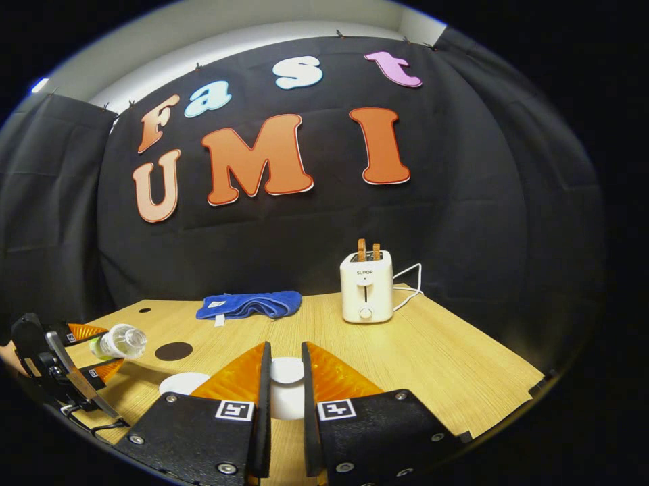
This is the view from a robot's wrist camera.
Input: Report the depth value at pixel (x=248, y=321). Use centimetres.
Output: approximately 50.8 centimetres
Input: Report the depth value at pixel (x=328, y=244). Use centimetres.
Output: approximately 63.7 centimetres
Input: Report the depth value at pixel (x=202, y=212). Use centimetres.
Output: approximately 63.6 centimetres
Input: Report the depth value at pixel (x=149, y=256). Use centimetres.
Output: approximately 65.5 centimetres
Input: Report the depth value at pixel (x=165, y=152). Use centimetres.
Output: approximately 62.4 centimetres
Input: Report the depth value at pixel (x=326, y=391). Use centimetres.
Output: approximately 8.5 centimetres
